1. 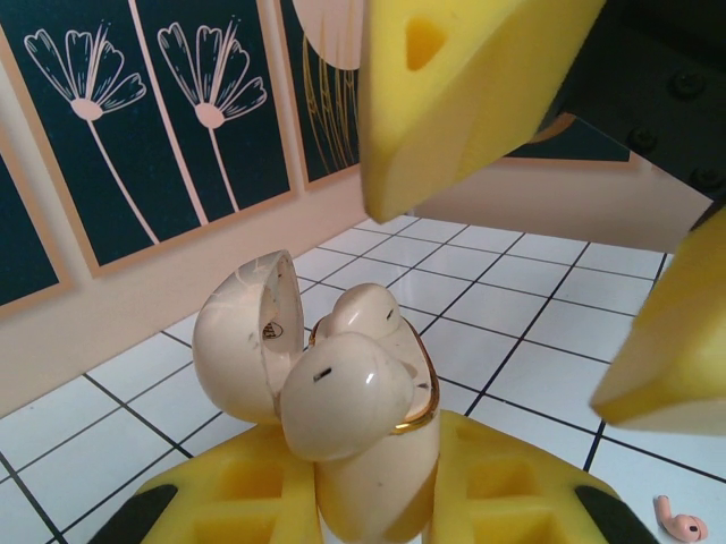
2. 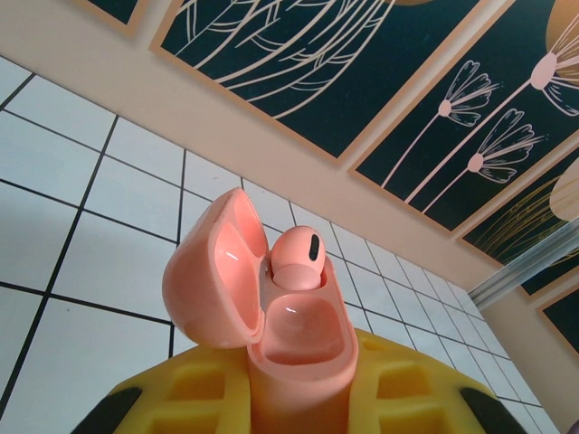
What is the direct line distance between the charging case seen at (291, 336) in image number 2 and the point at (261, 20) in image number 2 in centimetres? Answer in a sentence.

The segment joining the charging case seen at (291, 336) in image number 2 and the point at (261, 20) in image number 2 has a length of 45.6 centimeters.

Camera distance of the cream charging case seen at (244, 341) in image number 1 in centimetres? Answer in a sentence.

The z-distance from the camera to the cream charging case seen at (244, 341) in image number 1 is 8.0 centimeters.

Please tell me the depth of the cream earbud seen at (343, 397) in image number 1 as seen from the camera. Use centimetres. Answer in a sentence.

Measured from the camera, the cream earbud seen at (343, 397) in image number 1 is 6.5 centimeters away.

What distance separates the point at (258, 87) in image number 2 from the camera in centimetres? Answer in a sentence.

The z-distance from the camera to the point at (258, 87) in image number 2 is 49.5 centimeters.

